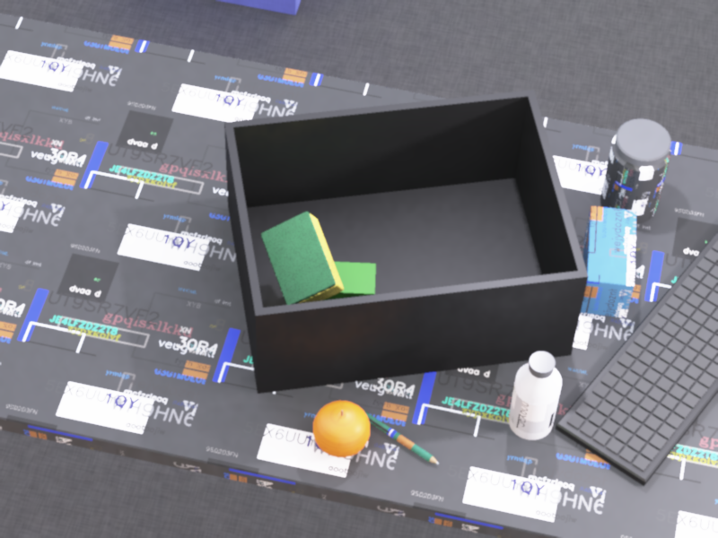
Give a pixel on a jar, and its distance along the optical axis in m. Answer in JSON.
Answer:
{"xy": [636, 168], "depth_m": 2.416}

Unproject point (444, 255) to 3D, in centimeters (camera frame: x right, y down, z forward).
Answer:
(11.2, -1.8, 247.0)

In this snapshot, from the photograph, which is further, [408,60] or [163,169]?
[408,60]

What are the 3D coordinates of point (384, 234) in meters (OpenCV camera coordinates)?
(0.034, -0.046, 2.487)

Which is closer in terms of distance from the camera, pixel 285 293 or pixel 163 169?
pixel 285 293

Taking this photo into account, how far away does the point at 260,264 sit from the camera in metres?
2.452

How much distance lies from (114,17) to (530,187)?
171.1cm

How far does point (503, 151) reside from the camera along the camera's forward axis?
2.499 m

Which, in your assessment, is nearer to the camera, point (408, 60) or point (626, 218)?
point (626, 218)

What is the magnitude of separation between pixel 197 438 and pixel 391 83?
1.690 m

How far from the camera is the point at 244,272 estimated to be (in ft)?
7.593

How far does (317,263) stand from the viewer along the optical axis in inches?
91.04

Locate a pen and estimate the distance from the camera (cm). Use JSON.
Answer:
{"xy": [400, 438], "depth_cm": 229.6}

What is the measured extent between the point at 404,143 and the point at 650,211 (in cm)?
34.0

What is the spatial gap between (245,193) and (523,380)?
1.580 ft

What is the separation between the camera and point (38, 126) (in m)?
2.582

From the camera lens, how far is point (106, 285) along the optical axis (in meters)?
2.428

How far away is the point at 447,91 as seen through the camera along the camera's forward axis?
12.638 ft

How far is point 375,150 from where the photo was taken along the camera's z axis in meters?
2.453
